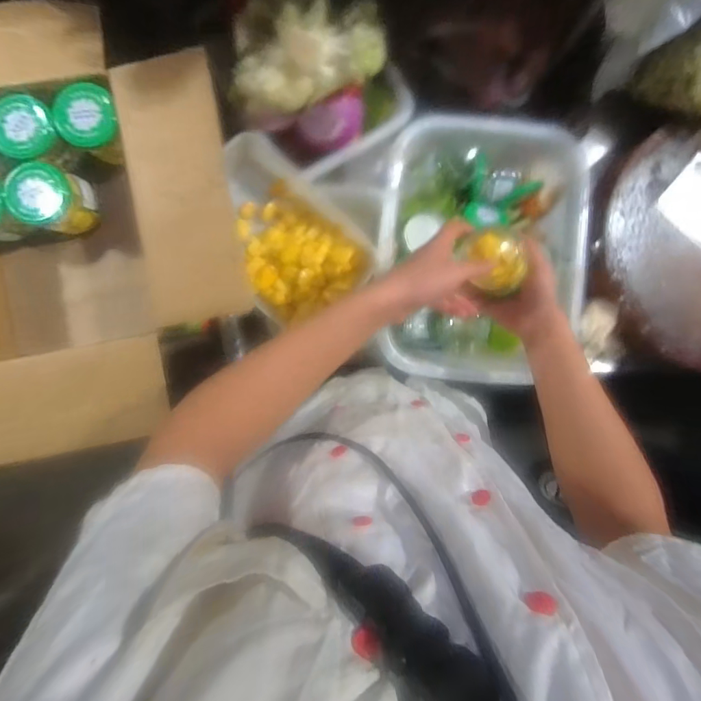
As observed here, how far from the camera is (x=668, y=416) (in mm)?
1458

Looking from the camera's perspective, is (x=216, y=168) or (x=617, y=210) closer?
(x=216, y=168)

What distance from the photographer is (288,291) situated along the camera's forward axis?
62.7cm

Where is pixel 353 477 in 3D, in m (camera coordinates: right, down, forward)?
(0.005, 0.108, 0.383)

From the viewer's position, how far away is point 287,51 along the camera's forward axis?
0.503 meters

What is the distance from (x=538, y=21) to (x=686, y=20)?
0.232 metres

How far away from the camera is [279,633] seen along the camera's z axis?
23.0 cm

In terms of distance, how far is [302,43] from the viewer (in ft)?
1.622

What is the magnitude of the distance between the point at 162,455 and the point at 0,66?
478 millimetres

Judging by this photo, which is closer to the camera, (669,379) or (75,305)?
(75,305)

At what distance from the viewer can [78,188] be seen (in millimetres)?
526

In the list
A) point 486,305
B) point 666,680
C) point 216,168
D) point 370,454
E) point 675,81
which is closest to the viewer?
point 666,680

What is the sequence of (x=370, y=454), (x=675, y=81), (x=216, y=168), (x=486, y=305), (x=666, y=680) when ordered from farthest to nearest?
1. (x=675, y=81)
2. (x=486, y=305)
3. (x=216, y=168)
4. (x=370, y=454)
5. (x=666, y=680)

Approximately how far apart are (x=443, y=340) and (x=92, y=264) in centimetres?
52.4

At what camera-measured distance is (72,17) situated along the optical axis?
0.482 m

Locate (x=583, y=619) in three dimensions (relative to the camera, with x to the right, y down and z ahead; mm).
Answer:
(122, 139, 229)

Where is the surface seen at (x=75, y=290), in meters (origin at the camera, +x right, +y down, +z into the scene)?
(-0.363, -0.084, 0.591)

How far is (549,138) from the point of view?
1.978ft

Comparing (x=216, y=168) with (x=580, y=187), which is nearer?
(x=216, y=168)

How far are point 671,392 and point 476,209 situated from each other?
1.224m

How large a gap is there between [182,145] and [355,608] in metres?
0.478

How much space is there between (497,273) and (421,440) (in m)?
0.206

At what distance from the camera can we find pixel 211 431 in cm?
38.2
